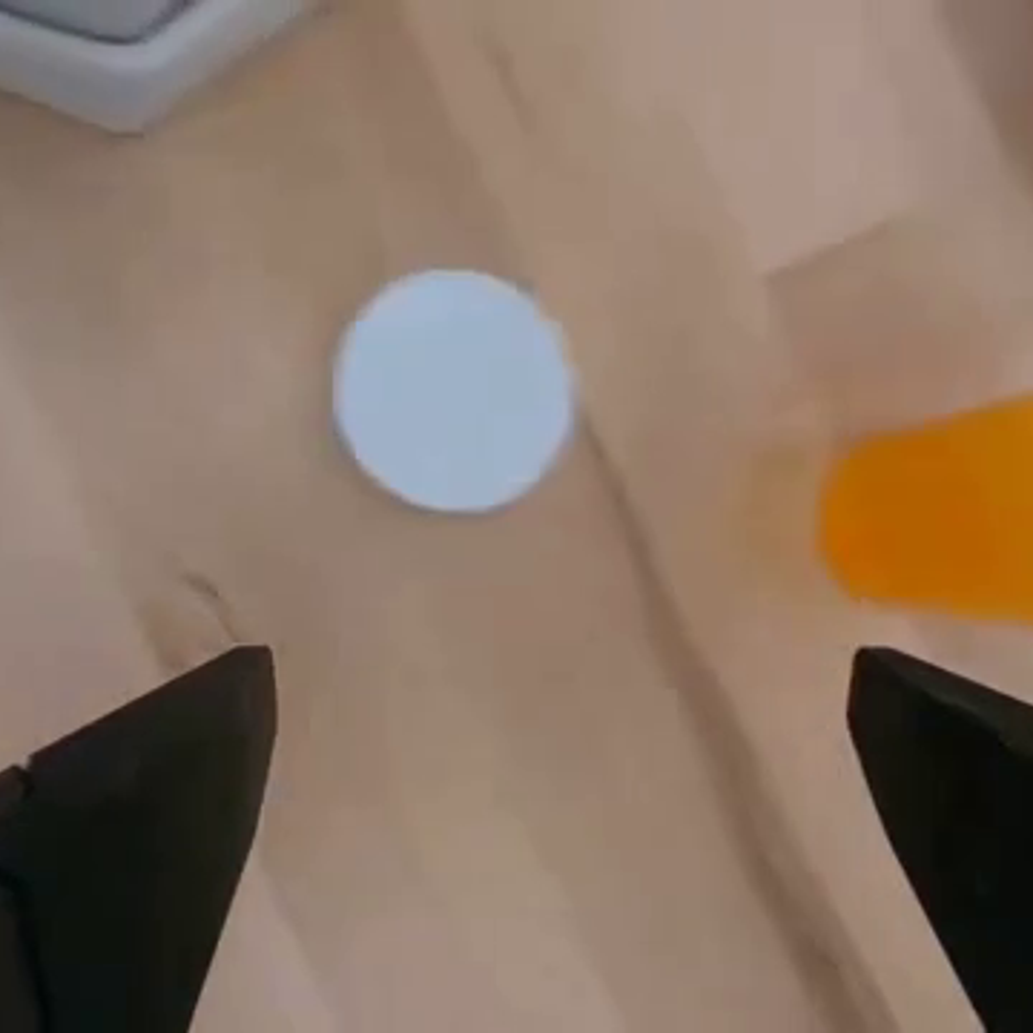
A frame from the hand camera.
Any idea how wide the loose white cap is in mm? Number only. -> 46
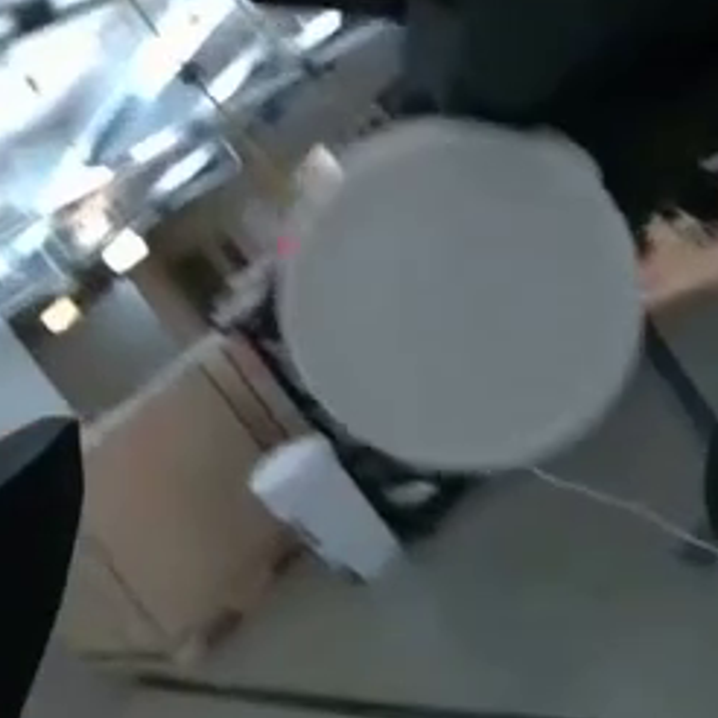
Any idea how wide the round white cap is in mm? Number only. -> 44
